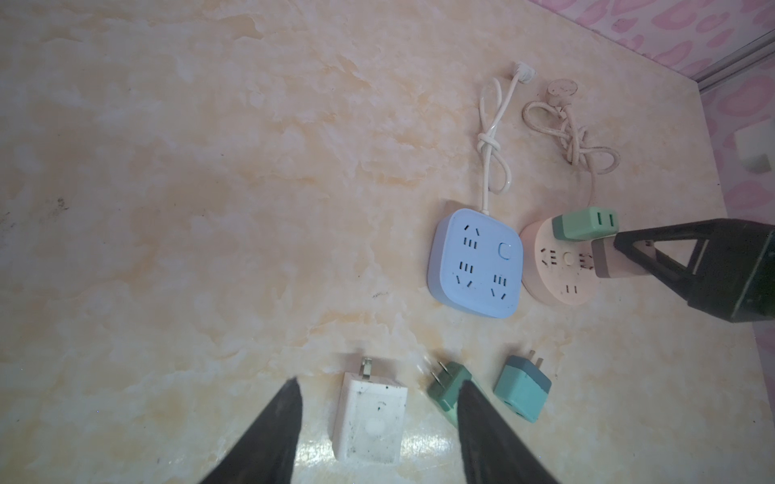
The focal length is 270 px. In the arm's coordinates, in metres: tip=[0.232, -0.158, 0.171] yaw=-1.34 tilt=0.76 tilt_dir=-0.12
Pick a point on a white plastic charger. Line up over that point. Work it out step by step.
White plastic charger: at (368, 418)
Spot straight below the gripper: (316, 345)
Error right in the image ≈ 0.040 m
Error up in the image ≈ -0.052 m
Image right, in the arm's axes = (cos(yaw), sin(yaw)) = (cos(-1.34), sin(-1.34)) = (0.229, -0.973)
Image up, in the arm's axes = (-sin(yaw), cos(yaw)) = (0.973, 0.229)
Move = error right × image right + error up × image up = 0.040 × (0.229, -0.973) + (-0.052) × (0.973, 0.229) = (-0.041, -0.051) m
Target = tip + move = (0.232, -0.158) + (-0.041, -0.051) = (0.191, -0.209) m
Distance to move = √((-0.041)² + (-0.051)²) = 0.065 m
Lined up before moving (within 0.02 m)? 0.065 ≥ 0.02, so no
